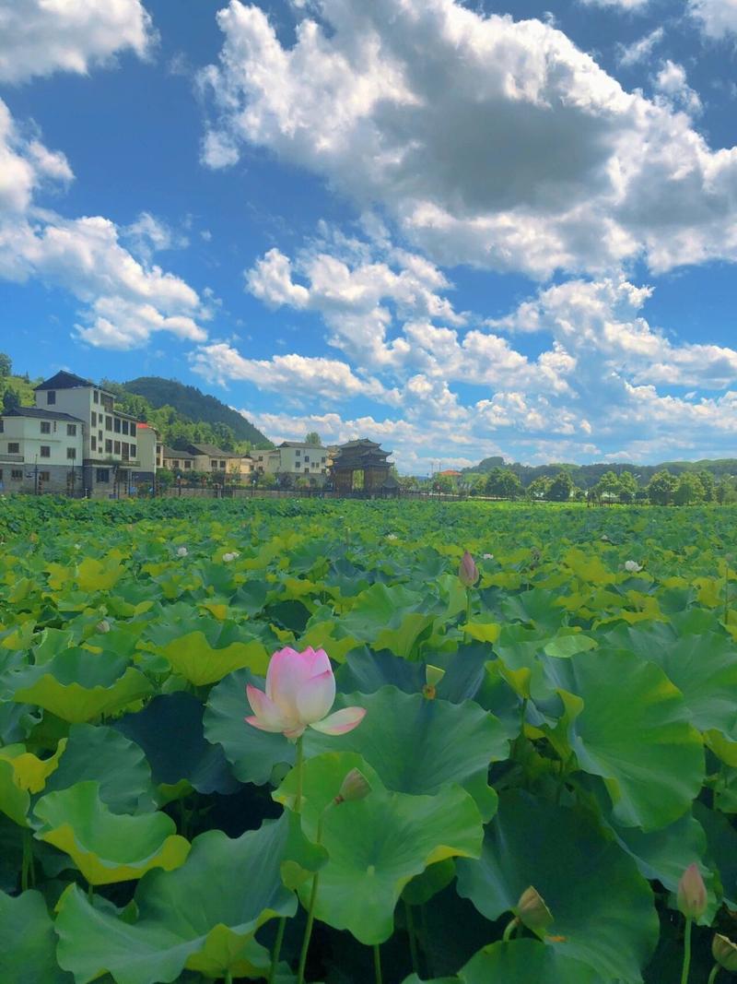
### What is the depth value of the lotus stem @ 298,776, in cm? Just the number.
144

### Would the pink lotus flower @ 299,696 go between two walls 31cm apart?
yes

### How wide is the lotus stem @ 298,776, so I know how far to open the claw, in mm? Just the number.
9

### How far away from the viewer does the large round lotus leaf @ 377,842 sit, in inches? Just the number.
57

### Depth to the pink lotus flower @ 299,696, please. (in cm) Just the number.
144

